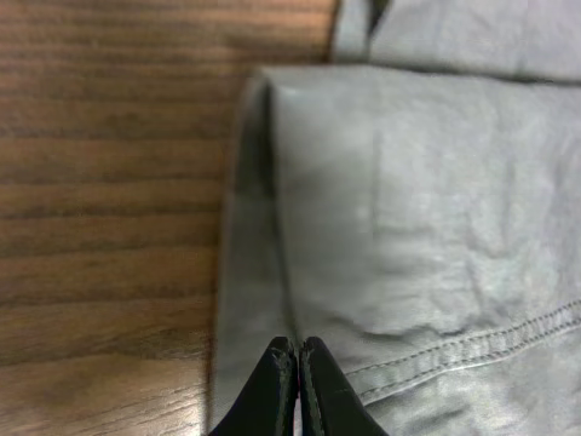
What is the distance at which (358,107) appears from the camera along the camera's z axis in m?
0.14

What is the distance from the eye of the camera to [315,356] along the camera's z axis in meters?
0.08

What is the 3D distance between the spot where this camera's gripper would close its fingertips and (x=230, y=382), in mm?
33

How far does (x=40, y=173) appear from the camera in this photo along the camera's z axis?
0.362 feet

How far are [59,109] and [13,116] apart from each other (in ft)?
0.04

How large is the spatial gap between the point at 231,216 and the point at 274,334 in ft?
0.13

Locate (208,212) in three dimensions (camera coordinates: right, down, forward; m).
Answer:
(-0.025, -0.002, 0.121)

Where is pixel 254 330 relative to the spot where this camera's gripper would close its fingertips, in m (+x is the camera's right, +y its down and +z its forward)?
(-0.012, 0.001, 0.027)

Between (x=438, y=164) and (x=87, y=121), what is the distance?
0.12m

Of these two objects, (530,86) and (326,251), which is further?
(530,86)

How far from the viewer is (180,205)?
11.9 centimetres

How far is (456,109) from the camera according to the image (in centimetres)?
15.2

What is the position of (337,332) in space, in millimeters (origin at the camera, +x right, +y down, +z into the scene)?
(16, 39, 135)

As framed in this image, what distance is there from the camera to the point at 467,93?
154 mm

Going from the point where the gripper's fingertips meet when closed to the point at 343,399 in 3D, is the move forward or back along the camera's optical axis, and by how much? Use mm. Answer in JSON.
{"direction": "back", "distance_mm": 32}

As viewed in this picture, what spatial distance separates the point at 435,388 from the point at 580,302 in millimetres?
82

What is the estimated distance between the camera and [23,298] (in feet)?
0.35

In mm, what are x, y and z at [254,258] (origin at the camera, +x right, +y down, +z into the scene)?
(-11, 13, 125)

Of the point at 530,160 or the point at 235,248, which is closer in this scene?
the point at 235,248

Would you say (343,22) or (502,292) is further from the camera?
(502,292)

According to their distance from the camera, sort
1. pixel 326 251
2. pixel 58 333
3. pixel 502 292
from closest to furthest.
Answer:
pixel 58 333 → pixel 326 251 → pixel 502 292

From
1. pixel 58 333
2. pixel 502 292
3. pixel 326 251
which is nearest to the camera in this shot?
pixel 58 333

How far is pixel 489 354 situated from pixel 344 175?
9.5 centimetres

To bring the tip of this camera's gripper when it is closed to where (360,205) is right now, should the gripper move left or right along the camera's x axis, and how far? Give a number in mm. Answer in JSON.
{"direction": "right", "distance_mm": 23}

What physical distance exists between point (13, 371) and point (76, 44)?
9.3cm

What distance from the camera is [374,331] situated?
140 millimetres

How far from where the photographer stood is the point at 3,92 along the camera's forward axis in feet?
0.36
